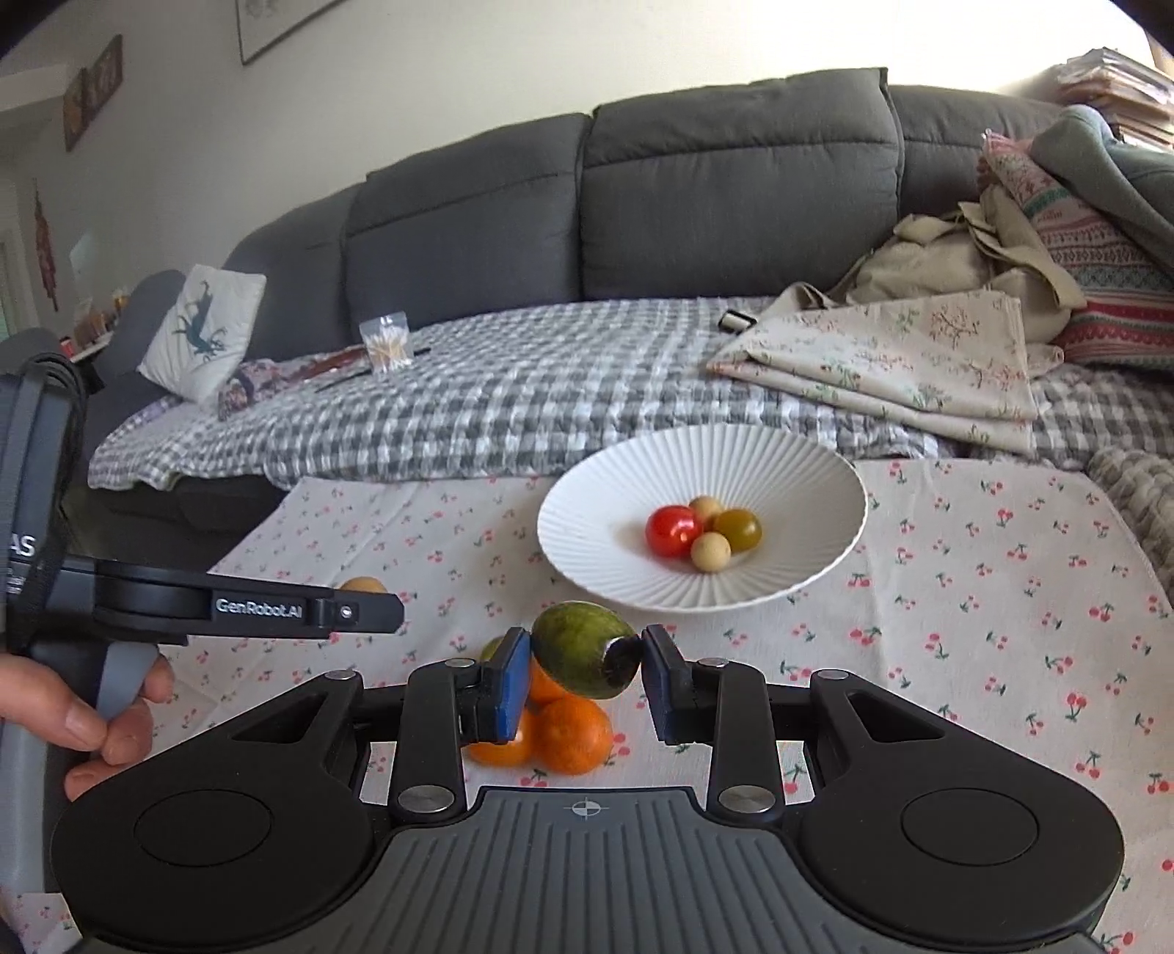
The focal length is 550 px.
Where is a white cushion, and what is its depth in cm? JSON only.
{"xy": [202, 339], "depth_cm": 112.0}
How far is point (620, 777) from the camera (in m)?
0.23
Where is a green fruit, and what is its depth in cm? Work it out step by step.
Location: (585, 647)
Endpoints: (557, 683), (613, 613)
Size in pixels = √((613 − 557)² + (683 − 613)²) = 90 px
Actual size ≈ 2.3 cm
Distance from the camera = focal length × actual size ÷ size in pixels = 550 × 2.3 ÷ 90 = 14.1 cm
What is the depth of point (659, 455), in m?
0.43
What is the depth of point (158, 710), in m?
0.31
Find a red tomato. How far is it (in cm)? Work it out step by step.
Location: (670, 531)
Endpoints: (656, 553), (687, 507)
Size in pixels = √((687 − 656)² + (553 − 507)²) = 55 px
Actual size ≈ 3.6 cm
Distance from the camera = focal length × actual size ÷ size in pixels = 550 × 3.6 ÷ 55 = 36.0 cm
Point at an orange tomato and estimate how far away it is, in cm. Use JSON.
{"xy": [572, 730], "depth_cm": 23.3}
